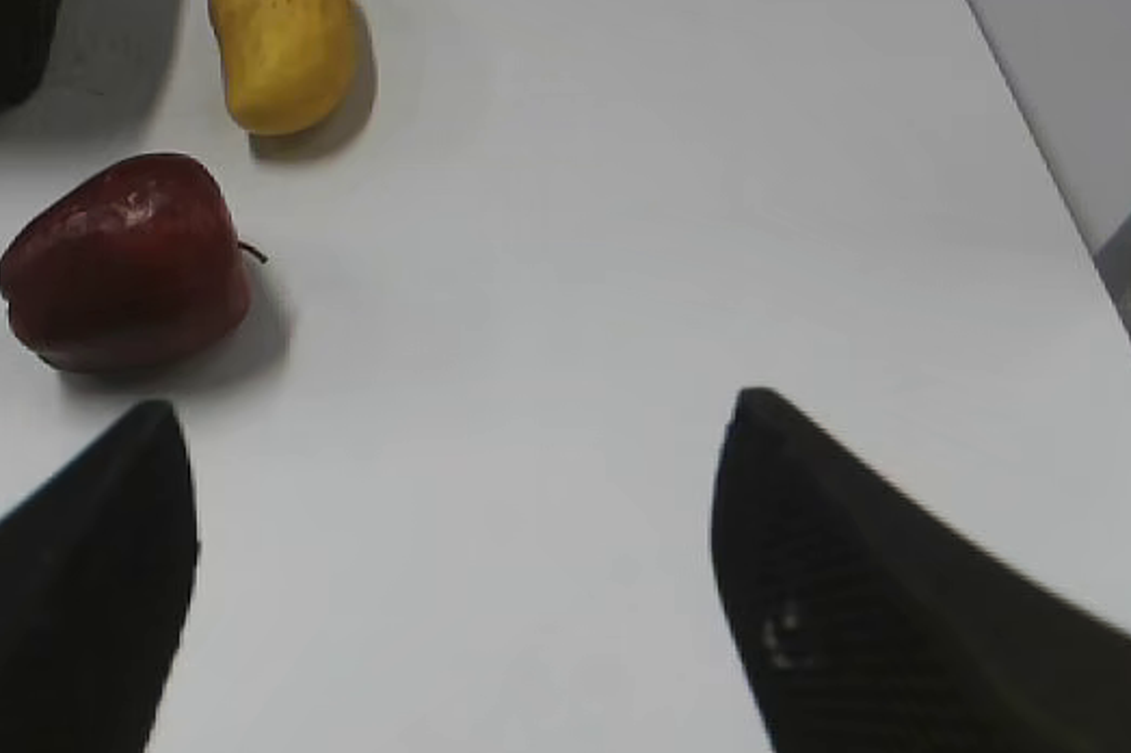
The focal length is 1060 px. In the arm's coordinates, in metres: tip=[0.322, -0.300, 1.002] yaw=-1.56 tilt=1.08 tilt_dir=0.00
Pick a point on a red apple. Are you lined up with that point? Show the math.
Red apple: pixel (126, 267)
Going straight down, the gripper lands: below the image
Offset right in the image ~ -0.097 m
Offset up in the image ~ 0.151 m
Image right, in the arm's axes = (cos(yaw), sin(yaw)) = (cos(-1.56), sin(-1.56)) = (0.011, -1.000)
Image up, in the arm's axes = (-sin(yaw), cos(yaw)) = (1.000, 0.011)
Move = offset right * image right + offset up * image up = -0.097 * (0.011, -1.000) + 0.151 * (1.000, 0.011) = (0.150, 0.099) m
New position = tip + move = (0.322, -0.300) + (0.150, 0.099) = (0.472, -0.201) m
Length of the move = sqrt(0.150**2 + 0.099**2) = 0.180 m
Lined up (within 0.02 m)? 0.180 >= 0.02, so no
